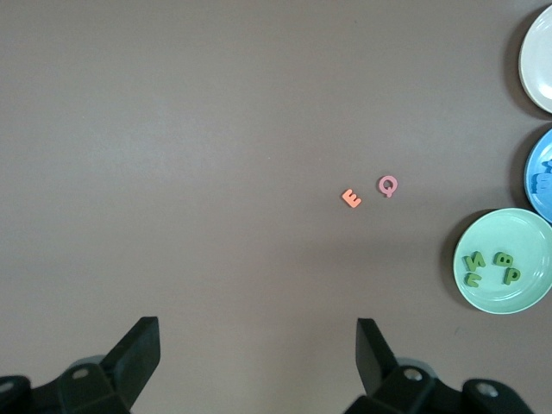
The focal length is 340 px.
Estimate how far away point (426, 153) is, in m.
0.60
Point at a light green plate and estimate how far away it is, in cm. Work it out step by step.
Position in the image: (504, 297)
Edges: (502, 209), (502, 314)
Span in pixels = 314 - 209 = 105 px
True span: about 19.9 cm
Depth = focal length * true span / span in pixels = 340 * 19.9 / 105 = 64.4 cm
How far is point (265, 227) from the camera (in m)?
0.61
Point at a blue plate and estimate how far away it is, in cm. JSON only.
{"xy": [536, 164], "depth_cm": 59.4}
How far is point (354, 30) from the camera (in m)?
0.57
